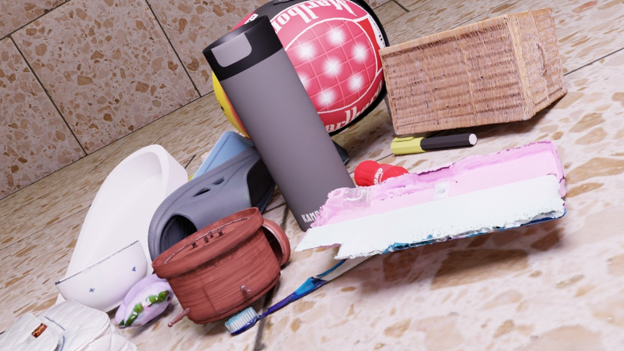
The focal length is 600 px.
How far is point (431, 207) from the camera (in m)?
0.506
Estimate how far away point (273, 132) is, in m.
0.643
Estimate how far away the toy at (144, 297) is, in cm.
69.3
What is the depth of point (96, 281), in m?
0.728
